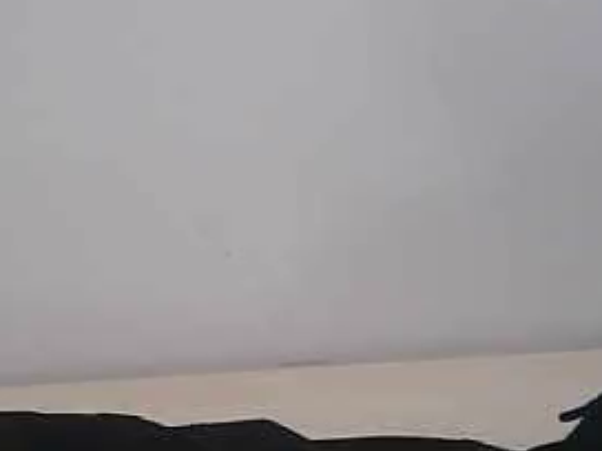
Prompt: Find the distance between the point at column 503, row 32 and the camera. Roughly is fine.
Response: 694 millimetres

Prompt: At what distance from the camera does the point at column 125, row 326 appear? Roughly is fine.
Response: 706 millimetres

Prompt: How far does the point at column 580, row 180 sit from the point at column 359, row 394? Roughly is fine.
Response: 204 millimetres

